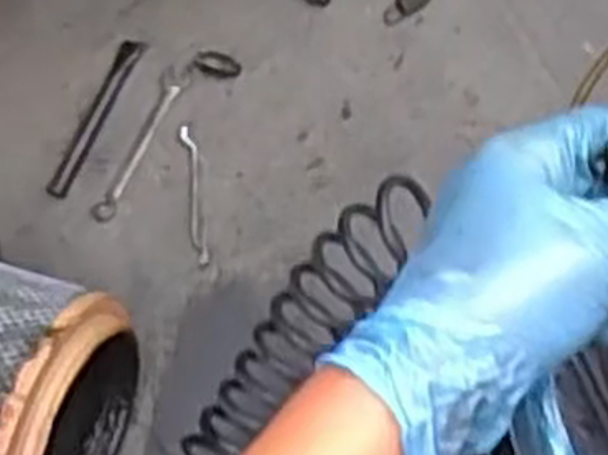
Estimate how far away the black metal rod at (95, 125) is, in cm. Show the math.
Edge pixels: (136, 41), (51, 196)
True span across the view ≈ 22.8 cm
Apparent span = √((136 - 51)² + (196 - 41)²) = 177 px
Focal length ≈ 1170 px
Distance = focal length × true span / apparent span = 1170 × 22.8 / 177 = 150.7 cm
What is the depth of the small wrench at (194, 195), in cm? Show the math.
Edge pixels: (186, 123), (204, 267)
True span across the view ≈ 18.2 cm
Apparent span = √((204 - 186)² + (267 - 123)²) = 145 px
Distance = focal length × true span / apparent span = 1170 × 18.2 / 145 = 146.9 cm
